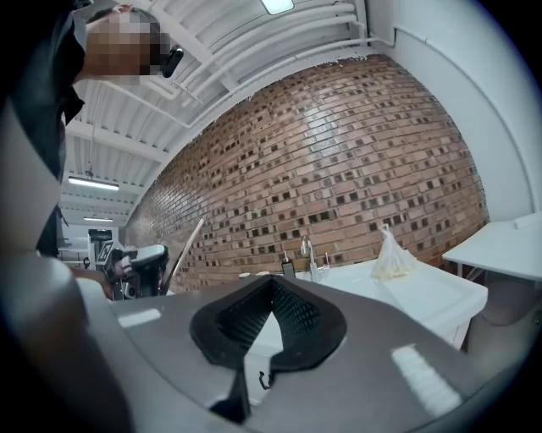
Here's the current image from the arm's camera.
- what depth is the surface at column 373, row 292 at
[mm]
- Roughly 386 millimetres from the viewpoint.
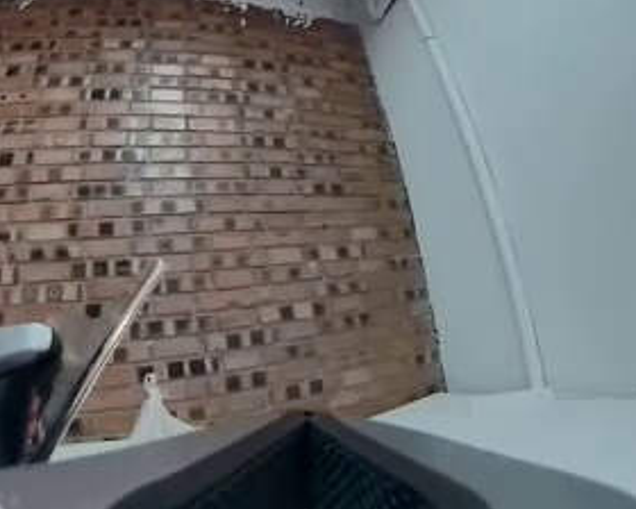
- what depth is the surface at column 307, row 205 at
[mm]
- Roughly 1135 millimetres from the viewpoint.
